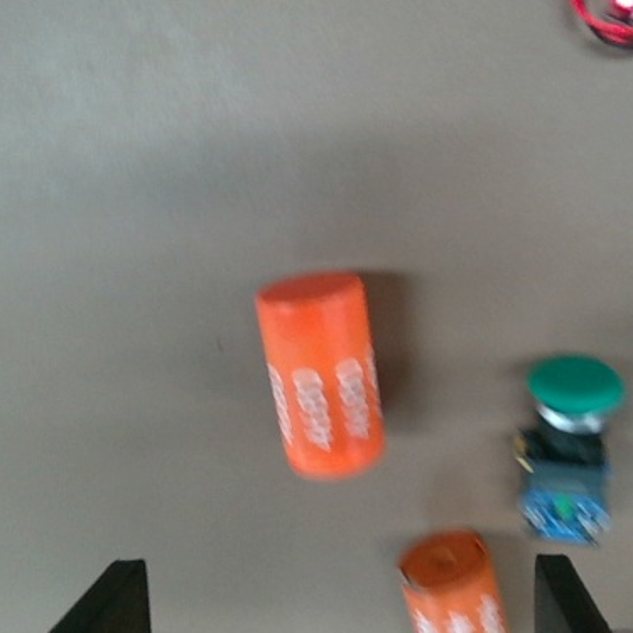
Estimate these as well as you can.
[request] A card covers exactly one half of the image, right or left. Which half must it be if the green-capped button at pixel <574, 385> is showing?
[reply] left
[request] To slide the green-capped button at pixel <574, 385> toward the centre of the photo, which side of it should you push on, left or right?
[reply] right
